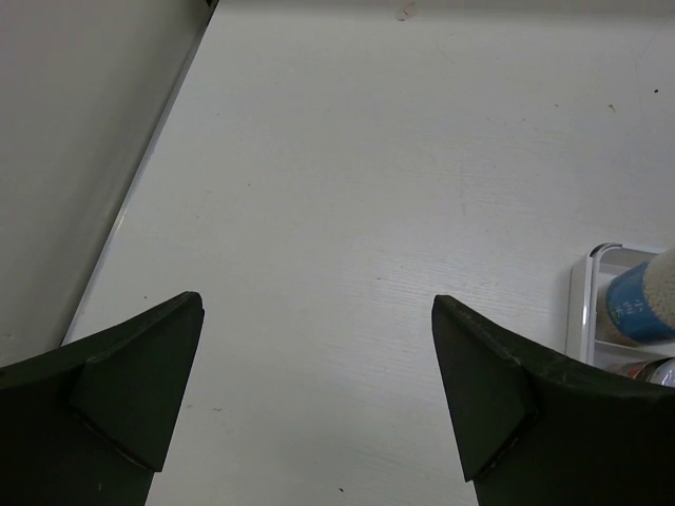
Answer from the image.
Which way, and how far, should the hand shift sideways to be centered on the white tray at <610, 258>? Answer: Roughly 248 mm to the right.
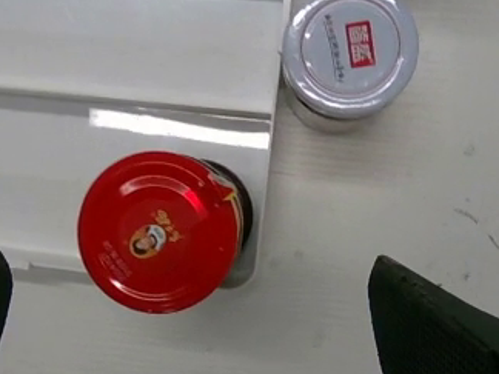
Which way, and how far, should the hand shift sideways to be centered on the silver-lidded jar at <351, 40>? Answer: Roughly 68 mm to the right.
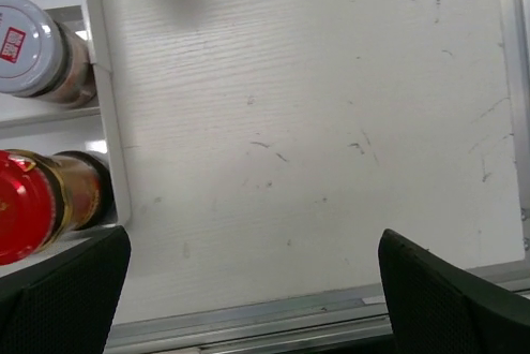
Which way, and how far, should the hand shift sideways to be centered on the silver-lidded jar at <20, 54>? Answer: Roughly 151 mm to the left.
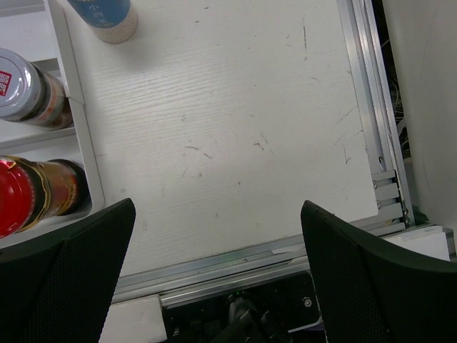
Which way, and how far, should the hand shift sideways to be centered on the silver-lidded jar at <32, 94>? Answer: Roughly 170 mm to the left.
